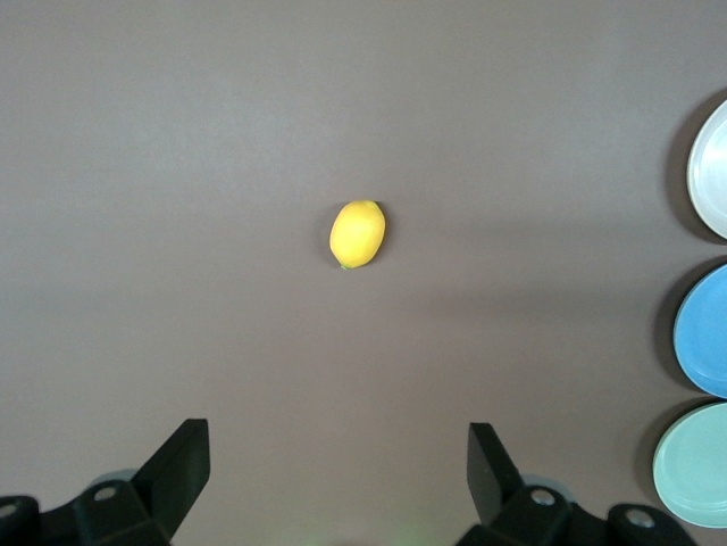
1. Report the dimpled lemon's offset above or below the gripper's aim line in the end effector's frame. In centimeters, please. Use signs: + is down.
-8.3
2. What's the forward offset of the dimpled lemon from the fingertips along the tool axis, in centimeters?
36.2
